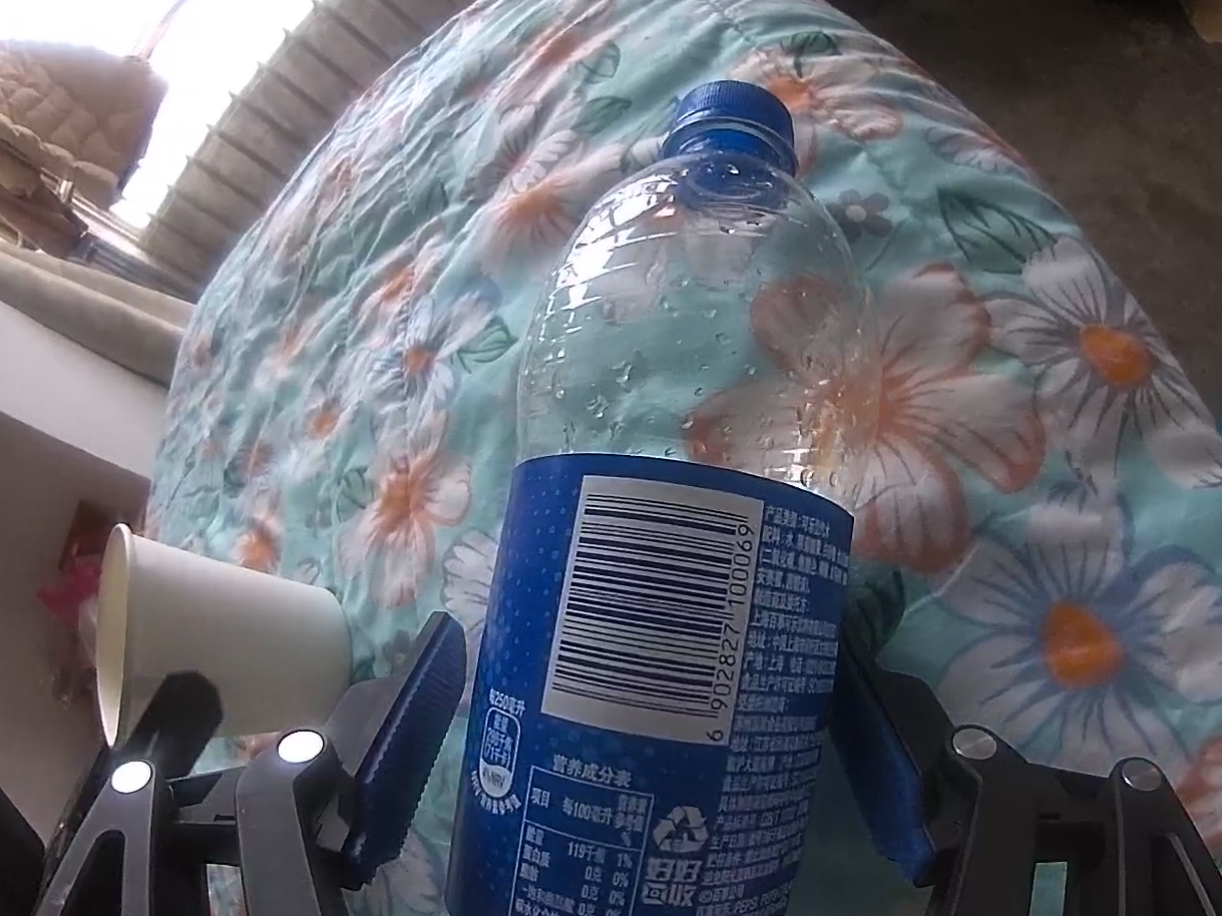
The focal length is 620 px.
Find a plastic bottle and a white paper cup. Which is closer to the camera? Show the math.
Plastic bottle: pixel (670, 596), depth ≈ 8.6 cm
White paper cup: pixel (263, 636), depth ≈ 17.7 cm
Comparison: 8.6 < 17.7
Answer: plastic bottle
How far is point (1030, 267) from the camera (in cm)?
14.4
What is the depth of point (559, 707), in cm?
8.5
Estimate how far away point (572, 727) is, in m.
0.083
